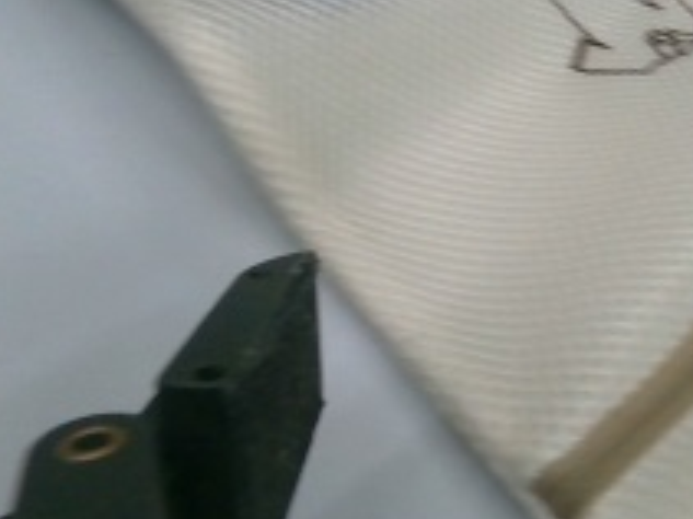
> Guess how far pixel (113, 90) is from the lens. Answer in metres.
0.223
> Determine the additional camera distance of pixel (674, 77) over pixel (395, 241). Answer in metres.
0.038
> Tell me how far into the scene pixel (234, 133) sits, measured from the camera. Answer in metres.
0.199
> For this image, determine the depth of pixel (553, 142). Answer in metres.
0.206
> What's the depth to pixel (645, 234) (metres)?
0.185
